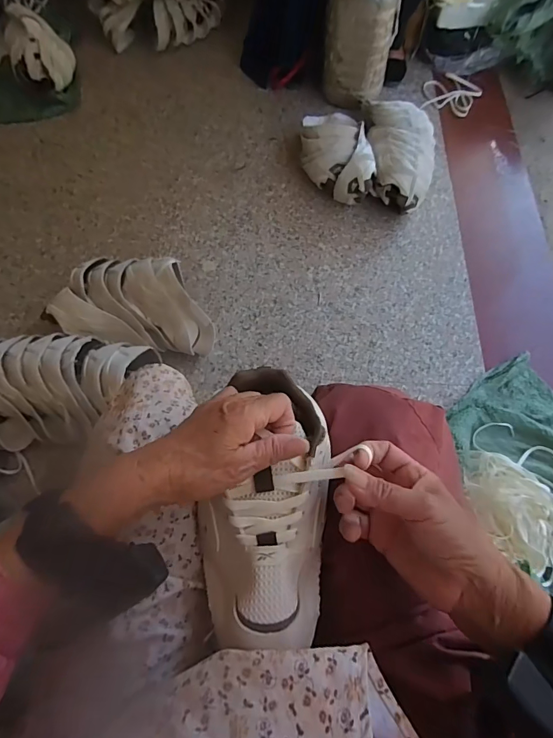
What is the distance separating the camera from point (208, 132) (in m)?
1.189

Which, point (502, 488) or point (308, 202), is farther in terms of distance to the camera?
point (308, 202)

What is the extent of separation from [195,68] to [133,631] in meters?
1.592

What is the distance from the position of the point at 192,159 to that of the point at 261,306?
536 mm

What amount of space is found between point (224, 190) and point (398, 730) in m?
1.115

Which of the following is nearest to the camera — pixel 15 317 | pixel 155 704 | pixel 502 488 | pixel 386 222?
pixel 155 704

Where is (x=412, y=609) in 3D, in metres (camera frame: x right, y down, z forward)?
(0.109, 0.191, 0.331)

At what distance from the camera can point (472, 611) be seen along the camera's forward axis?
0.279 m

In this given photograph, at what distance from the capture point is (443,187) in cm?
109.2

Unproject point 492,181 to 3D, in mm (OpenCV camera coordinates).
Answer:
(648, -563, 1160)

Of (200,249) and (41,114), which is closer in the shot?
(200,249)

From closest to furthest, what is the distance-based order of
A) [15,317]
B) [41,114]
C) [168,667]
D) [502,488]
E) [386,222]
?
[168,667] → [502,488] → [15,317] → [386,222] → [41,114]

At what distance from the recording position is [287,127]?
1192 mm

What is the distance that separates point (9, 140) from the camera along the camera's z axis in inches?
46.75

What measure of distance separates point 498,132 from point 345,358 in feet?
3.016

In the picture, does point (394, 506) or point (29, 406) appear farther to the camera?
point (29, 406)

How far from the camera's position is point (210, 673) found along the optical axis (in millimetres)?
283

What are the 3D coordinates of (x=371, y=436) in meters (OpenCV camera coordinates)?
(0.091, 0.063, 0.387)

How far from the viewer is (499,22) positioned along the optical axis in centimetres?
115.9

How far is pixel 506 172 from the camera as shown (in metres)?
1.151

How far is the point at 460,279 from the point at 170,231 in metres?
0.743

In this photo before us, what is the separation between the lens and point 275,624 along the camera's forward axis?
12.14 inches

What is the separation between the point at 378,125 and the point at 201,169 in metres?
0.507
